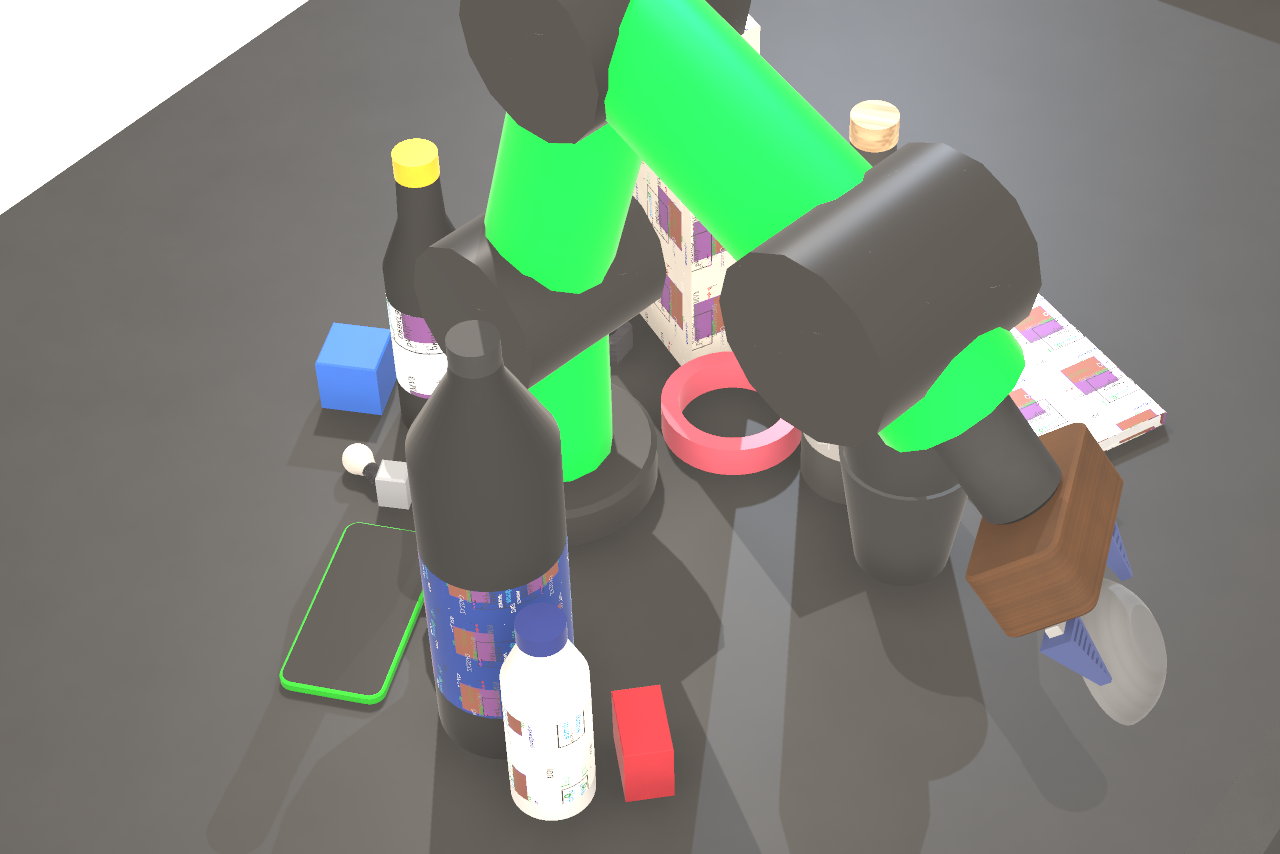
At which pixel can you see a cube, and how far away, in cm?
(356, 369), 166.3 cm

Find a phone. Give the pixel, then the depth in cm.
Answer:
[358,617], 154.4 cm

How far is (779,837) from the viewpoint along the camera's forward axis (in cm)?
142.2

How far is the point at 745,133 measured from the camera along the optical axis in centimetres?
120.5

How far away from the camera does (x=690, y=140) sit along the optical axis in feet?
4.003

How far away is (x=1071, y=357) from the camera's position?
5.577 feet

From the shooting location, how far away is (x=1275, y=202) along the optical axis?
184.0 centimetres

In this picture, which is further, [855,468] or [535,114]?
[855,468]

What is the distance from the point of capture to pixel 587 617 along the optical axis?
5.088ft

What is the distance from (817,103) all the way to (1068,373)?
0.378m

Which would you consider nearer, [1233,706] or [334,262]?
[1233,706]

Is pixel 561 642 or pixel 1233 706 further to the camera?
pixel 1233 706

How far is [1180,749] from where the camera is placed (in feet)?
4.798

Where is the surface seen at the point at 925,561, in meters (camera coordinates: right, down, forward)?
(0.186, 0.088, 1.545)

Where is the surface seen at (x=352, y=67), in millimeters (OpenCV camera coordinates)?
(-242, -302, 1997)

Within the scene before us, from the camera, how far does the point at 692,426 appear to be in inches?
64.66

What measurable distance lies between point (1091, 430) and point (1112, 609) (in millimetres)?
402

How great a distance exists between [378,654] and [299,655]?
51 millimetres

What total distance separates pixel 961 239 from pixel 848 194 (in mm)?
62
